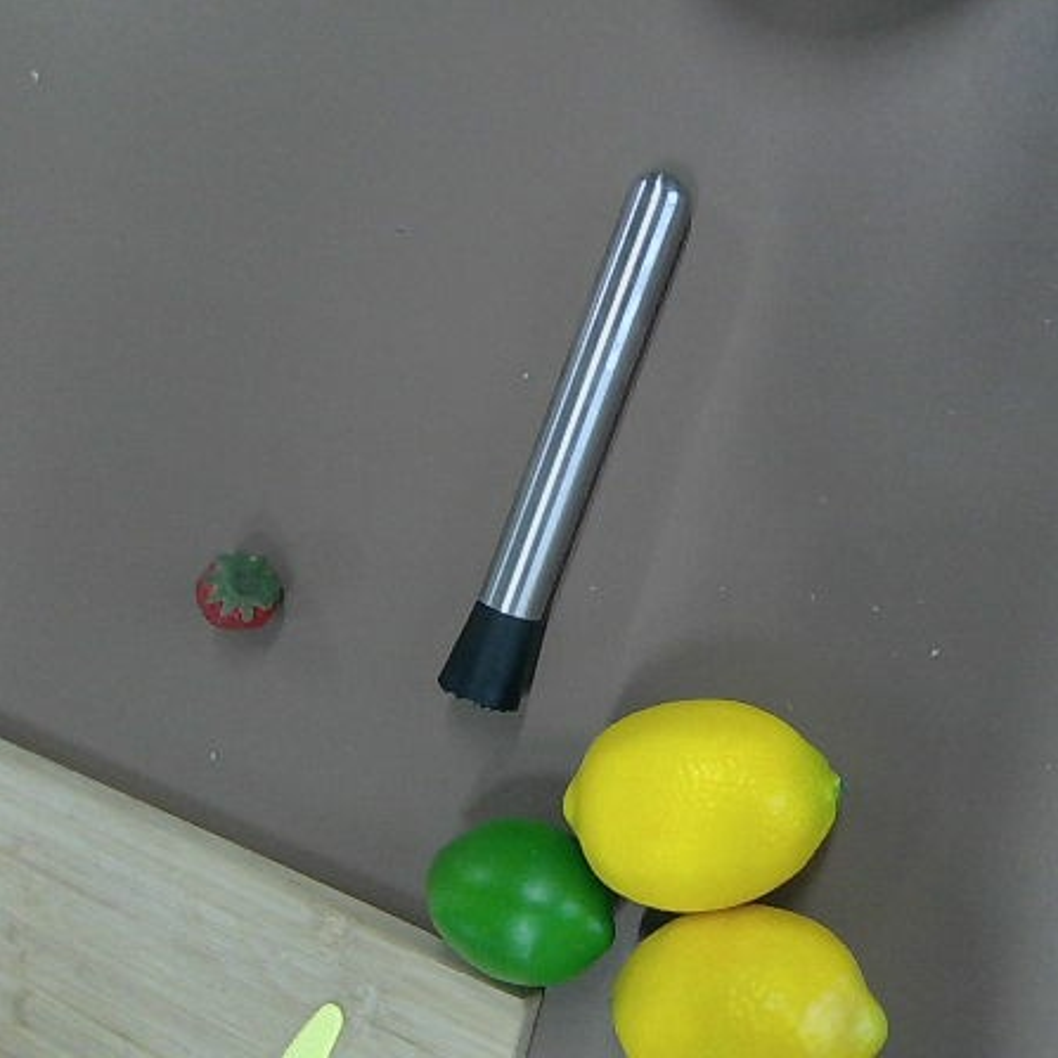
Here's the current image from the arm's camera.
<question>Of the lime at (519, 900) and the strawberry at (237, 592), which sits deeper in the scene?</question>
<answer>The strawberry, I'd say.</answer>
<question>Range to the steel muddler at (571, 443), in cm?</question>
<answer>Maybe 40.2 centimeters.</answer>
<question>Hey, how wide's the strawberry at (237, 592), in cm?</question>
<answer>roughly 3.3 centimeters</answer>
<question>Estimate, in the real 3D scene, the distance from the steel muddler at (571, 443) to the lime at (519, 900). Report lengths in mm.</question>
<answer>Roughly 159 millimeters in a straight line.</answer>
